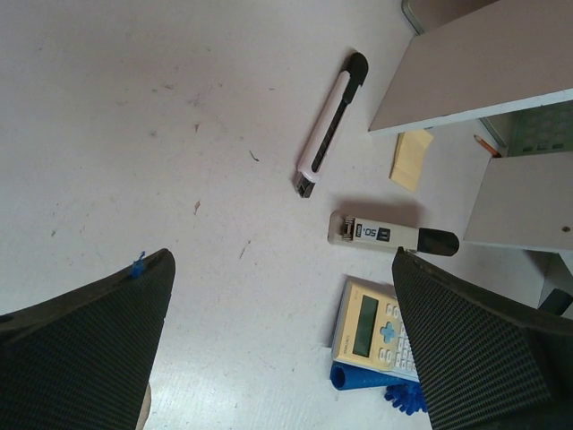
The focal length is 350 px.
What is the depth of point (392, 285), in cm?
42.1
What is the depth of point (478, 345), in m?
0.08
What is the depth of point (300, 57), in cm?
33.3
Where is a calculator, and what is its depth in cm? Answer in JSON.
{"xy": [371, 338], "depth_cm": 36.2}
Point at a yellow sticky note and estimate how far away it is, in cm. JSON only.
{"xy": [413, 142], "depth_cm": 42.3}
